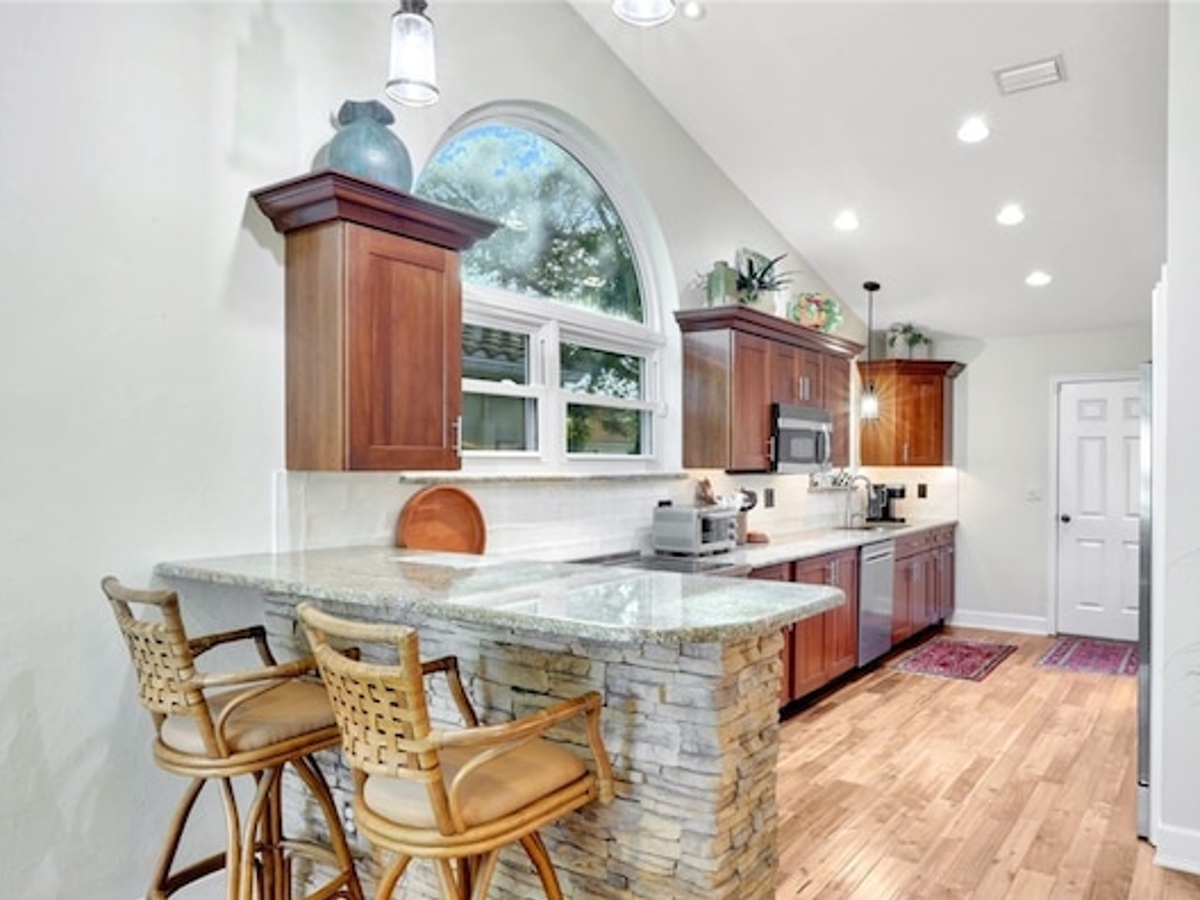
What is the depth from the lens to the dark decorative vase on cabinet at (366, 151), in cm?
250.8
